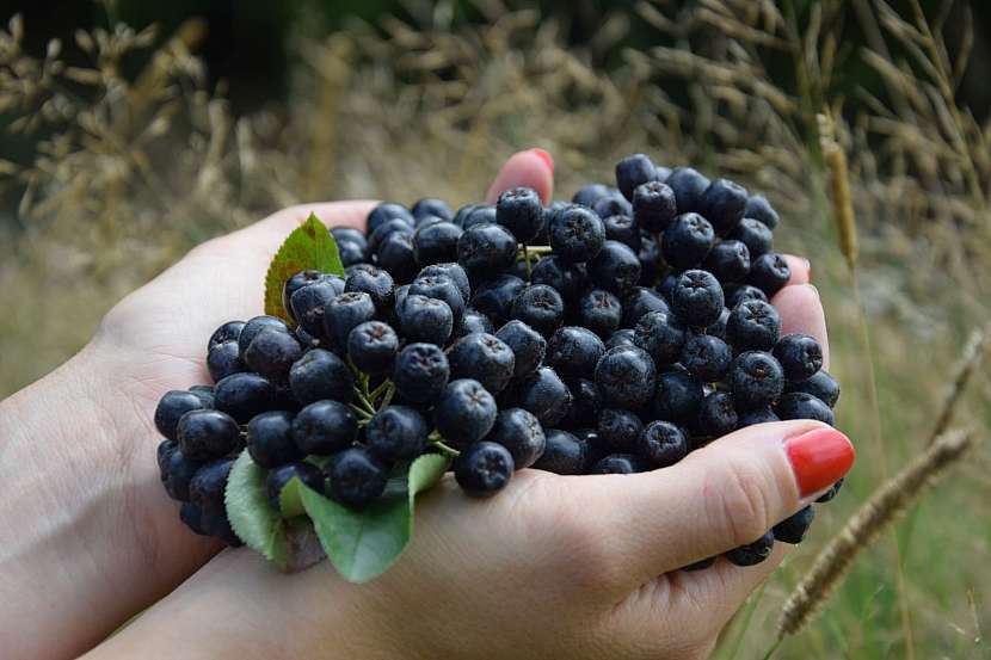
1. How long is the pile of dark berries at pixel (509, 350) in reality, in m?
0.165 metres
